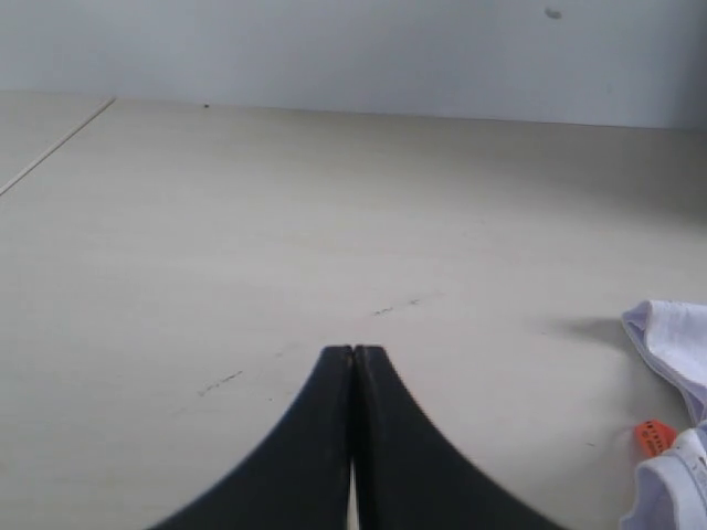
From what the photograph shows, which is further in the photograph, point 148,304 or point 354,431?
point 148,304

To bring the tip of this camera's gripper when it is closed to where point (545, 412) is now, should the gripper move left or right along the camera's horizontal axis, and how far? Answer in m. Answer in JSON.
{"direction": "right", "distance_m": 0.109}

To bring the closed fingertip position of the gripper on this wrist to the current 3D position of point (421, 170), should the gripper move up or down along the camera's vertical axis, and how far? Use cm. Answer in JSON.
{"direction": "up", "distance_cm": 10.3}

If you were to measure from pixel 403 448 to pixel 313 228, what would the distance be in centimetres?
39.1

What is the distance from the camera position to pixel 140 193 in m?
0.50

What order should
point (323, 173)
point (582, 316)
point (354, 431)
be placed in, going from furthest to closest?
point (323, 173) → point (582, 316) → point (354, 431)

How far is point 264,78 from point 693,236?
47.7cm

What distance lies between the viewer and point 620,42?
597 mm

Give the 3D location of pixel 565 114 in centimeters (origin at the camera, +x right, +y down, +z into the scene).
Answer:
(25.3, -15.0, 64.9)

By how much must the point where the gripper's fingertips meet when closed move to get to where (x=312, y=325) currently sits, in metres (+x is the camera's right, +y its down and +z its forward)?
(-0.028, 0.025, 0.247)

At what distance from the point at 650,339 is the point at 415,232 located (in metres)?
0.19

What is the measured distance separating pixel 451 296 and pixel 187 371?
0.611 ft

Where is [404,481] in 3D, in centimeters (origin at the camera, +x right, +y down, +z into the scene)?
(0.7, 3.0, 6.8)

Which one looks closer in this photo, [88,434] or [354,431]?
[354,431]

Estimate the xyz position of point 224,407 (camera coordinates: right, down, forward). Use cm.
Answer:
(-7.2, 9.6, 31.2)

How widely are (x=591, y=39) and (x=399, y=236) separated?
341 millimetres

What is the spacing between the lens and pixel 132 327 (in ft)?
1.19

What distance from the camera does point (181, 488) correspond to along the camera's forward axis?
273mm

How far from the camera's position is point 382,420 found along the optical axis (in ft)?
0.28

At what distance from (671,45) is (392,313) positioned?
465 millimetres

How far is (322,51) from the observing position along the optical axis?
24.84 inches

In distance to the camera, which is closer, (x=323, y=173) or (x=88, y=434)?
(x=88, y=434)

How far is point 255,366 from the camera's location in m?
0.34

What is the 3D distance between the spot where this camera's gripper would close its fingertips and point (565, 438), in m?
0.23

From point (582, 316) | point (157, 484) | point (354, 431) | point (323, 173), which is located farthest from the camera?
point (323, 173)

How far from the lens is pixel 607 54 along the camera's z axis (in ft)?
1.99

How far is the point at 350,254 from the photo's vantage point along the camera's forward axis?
43.2 centimetres
